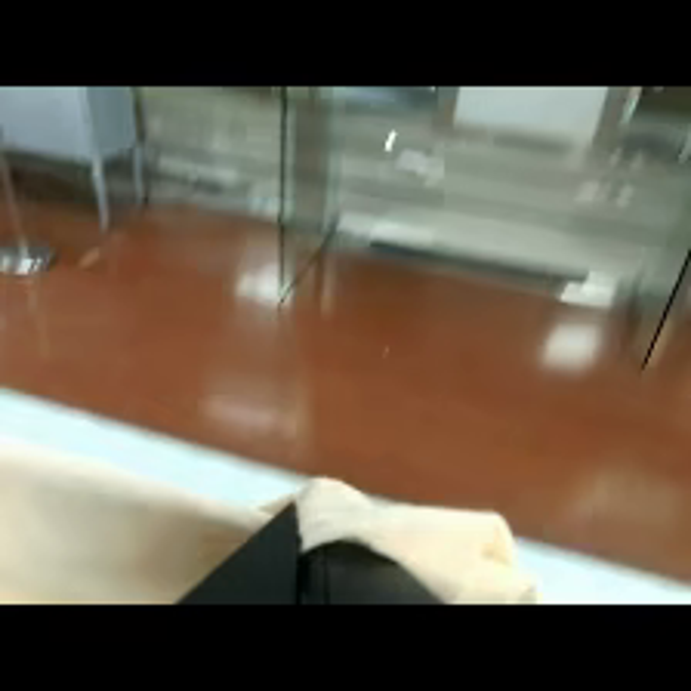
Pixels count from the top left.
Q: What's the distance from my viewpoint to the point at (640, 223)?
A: 2.04 m.
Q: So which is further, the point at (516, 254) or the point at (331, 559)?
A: The point at (516, 254).
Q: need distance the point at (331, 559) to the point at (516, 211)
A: 2.19 m.
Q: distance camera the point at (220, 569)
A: 0.15 m.
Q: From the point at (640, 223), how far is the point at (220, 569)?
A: 2.20 m.
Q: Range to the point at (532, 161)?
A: 2.05 m.
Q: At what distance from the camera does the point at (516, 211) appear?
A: 2.16 m.
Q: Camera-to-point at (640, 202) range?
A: 2.01 m.
